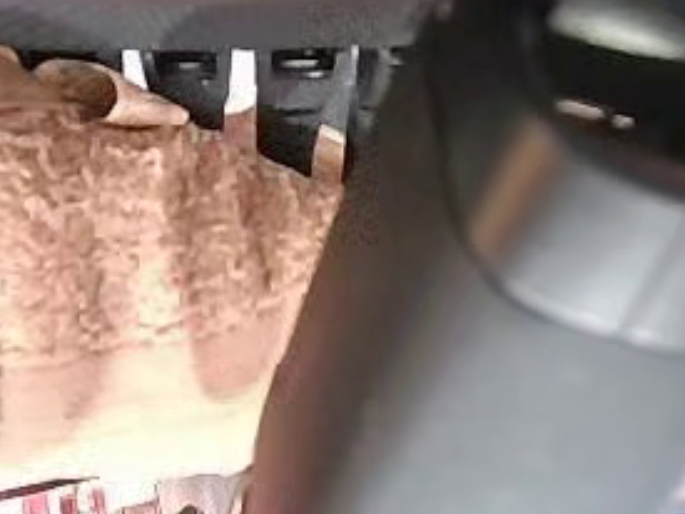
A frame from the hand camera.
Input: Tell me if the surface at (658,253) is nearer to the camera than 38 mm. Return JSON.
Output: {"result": false}
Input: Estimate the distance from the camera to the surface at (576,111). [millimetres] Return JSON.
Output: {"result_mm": 54}
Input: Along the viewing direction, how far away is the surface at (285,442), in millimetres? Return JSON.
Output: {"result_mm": 80}
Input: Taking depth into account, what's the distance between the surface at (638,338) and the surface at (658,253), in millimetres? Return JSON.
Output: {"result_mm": 7}
